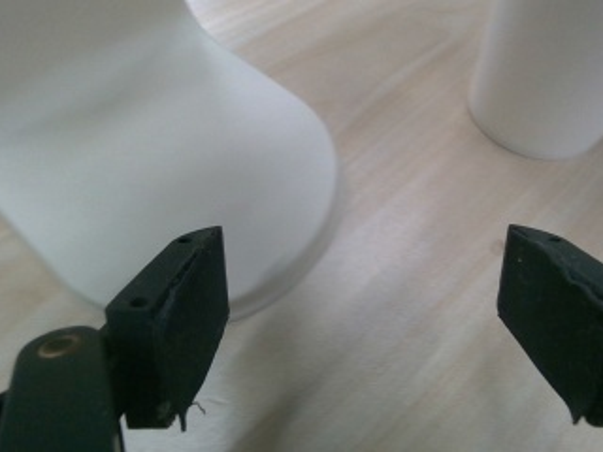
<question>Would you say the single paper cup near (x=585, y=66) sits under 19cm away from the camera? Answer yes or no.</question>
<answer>Yes</answer>
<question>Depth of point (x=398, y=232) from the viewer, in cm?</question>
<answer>14cm</answer>
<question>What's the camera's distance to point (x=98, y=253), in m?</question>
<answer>0.14m</answer>
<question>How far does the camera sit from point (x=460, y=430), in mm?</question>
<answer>110mm</answer>
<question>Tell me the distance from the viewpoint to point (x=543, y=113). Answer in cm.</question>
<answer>14cm</answer>
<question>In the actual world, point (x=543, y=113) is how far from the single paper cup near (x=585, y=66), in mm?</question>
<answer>22mm</answer>
